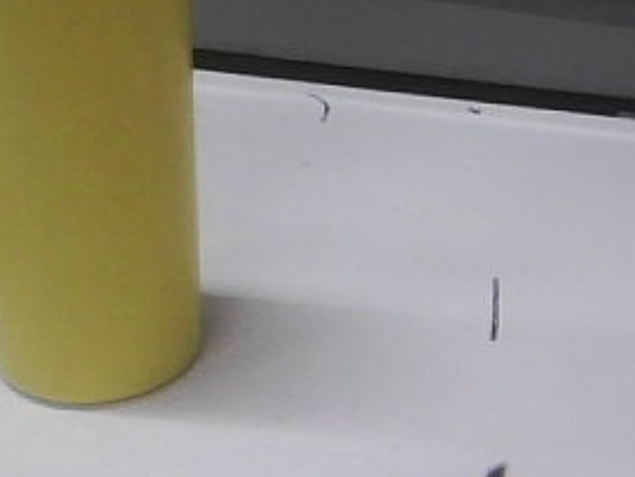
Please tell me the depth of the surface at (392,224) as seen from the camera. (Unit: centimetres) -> Approx. 44.0 centimetres
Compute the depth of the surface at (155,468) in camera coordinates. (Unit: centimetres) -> Approx. 32.4 centimetres
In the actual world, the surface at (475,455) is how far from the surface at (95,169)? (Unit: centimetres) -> Approx. 13.5 centimetres
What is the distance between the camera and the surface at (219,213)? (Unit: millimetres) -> Approx. 442 millimetres
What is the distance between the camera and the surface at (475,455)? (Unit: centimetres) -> Approx. 33.2 centimetres
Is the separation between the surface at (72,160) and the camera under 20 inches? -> Yes
